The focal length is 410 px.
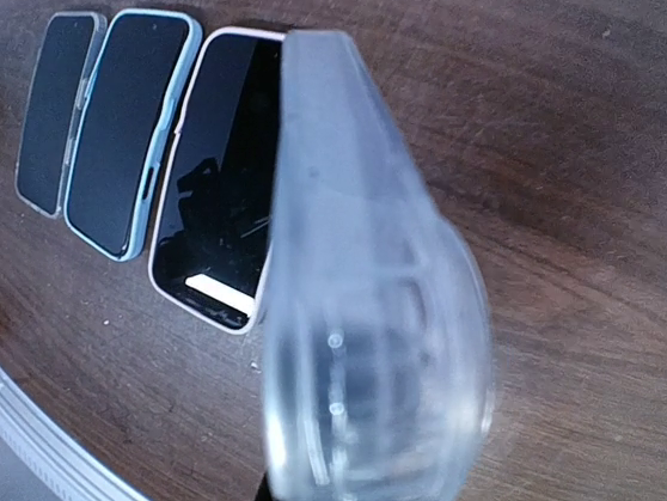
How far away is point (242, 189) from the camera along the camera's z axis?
0.19 meters

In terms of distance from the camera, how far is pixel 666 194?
0.464 ft

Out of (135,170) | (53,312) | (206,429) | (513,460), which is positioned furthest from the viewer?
(53,312)

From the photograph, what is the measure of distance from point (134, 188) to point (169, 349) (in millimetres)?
102

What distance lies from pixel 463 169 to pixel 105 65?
8.66 inches

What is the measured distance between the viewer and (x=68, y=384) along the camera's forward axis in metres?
0.28

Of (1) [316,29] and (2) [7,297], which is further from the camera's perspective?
(2) [7,297]

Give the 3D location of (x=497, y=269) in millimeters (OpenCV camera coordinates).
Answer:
(74, 8, 172)

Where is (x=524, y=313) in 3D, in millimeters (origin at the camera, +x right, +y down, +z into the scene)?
(87, 29, 170)

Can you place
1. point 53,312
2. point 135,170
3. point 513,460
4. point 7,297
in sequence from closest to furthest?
point 513,460
point 135,170
point 53,312
point 7,297

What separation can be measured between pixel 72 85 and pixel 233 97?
0.14 meters

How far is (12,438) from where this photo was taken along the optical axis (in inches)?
13.72

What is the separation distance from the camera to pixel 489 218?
170 millimetres

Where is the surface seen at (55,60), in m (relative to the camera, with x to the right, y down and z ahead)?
(-0.202, -0.140, 0.225)

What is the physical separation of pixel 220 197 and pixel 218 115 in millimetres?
42

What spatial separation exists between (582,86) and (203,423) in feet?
0.93

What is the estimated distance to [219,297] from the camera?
204mm

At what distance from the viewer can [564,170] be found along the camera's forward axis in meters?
0.16

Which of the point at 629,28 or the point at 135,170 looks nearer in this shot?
the point at 629,28

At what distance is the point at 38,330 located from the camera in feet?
0.94

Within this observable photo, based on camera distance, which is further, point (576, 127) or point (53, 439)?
point (53, 439)

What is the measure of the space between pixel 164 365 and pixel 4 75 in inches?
12.26

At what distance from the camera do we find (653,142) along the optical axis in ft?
0.46
